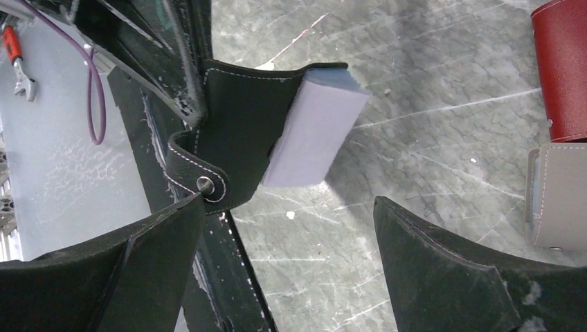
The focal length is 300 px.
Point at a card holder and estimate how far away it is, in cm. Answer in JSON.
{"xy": [555, 227], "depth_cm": 20.3}
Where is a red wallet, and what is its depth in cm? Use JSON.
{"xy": [559, 19], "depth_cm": 21.5}
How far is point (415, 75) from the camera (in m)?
0.280
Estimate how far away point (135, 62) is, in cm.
15.9
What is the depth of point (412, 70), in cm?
28.2
